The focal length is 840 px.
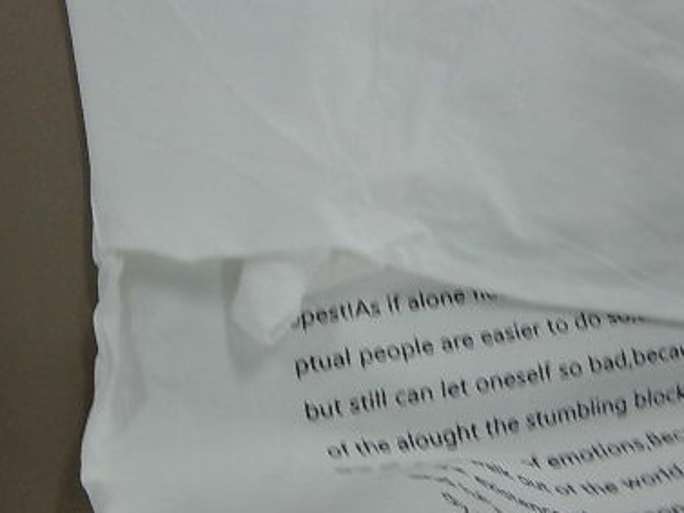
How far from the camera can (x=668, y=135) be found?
0.408m

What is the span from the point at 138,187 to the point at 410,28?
5.88 inches

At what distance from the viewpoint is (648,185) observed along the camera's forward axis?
40.3cm

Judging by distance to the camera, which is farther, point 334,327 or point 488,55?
point 488,55

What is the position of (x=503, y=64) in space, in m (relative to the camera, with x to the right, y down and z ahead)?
(0.076, -0.091, 0.407)

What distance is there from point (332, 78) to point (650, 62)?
152mm

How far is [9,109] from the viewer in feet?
1.217

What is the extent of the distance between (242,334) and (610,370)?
163 mm

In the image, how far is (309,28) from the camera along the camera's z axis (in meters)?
0.393

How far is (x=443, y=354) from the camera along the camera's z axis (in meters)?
0.371

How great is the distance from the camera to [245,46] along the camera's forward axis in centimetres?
38.8

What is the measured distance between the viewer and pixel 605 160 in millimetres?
403

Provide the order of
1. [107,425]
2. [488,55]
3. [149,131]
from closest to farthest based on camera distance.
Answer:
1. [107,425]
2. [149,131]
3. [488,55]

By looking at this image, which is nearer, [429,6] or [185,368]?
[185,368]

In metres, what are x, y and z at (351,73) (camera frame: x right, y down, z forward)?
(0.004, -0.085, 0.394)

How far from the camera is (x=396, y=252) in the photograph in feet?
1.243

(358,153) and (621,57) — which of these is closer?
(358,153)

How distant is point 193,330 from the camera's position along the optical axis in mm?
363

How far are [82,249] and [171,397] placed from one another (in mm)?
76

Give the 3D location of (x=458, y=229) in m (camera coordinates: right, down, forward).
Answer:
(0.052, -0.012, 0.387)

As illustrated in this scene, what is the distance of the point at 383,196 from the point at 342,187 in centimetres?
2.0

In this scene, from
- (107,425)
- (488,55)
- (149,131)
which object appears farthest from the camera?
(488,55)

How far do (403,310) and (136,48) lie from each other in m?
0.171
